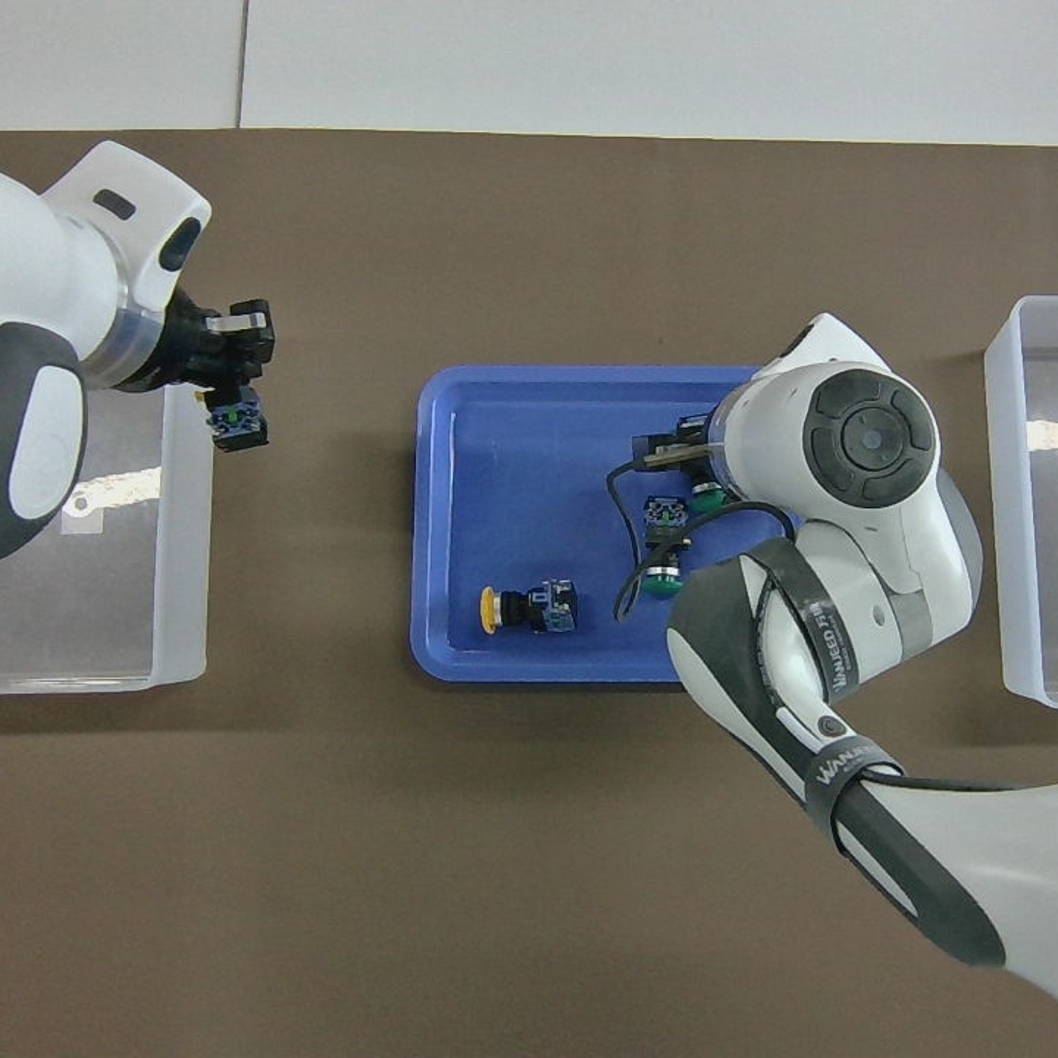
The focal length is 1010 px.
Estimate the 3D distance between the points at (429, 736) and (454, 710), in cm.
3.1
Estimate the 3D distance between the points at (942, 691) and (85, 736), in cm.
72.6
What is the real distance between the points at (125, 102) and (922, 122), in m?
0.741
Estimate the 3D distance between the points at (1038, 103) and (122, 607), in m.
0.940
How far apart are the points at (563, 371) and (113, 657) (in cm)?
45.3
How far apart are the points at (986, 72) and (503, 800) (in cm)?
79.7
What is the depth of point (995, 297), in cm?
91.2
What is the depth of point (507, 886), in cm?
84.1
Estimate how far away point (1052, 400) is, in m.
0.896
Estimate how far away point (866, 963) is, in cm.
83.3
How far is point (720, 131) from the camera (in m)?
0.934
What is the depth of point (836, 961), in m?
0.835
